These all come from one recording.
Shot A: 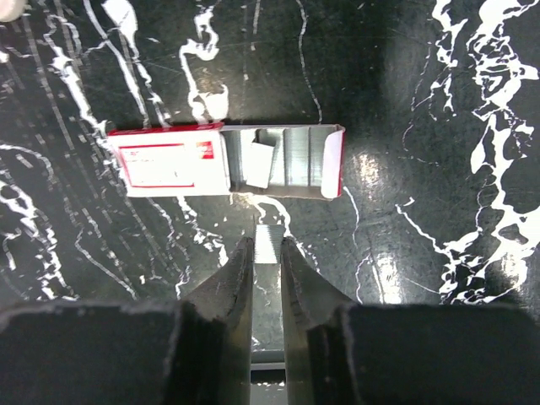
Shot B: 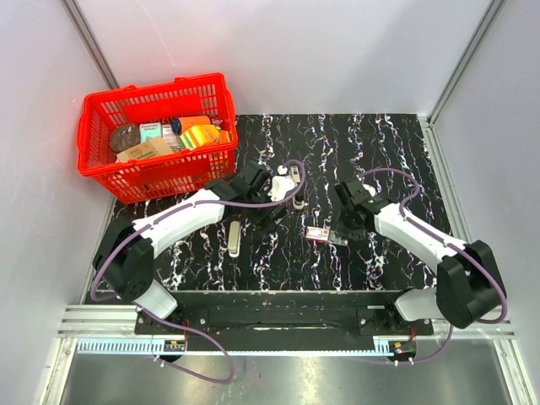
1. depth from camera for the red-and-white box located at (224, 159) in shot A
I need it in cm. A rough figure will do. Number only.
18
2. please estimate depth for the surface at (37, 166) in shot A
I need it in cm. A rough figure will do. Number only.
22
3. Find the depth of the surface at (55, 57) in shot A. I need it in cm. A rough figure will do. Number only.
18
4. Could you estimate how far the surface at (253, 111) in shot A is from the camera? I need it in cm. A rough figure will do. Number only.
18
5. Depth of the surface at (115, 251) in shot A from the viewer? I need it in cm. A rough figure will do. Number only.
25
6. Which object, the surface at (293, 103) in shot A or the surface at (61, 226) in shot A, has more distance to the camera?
surface at (61, 226) in shot A
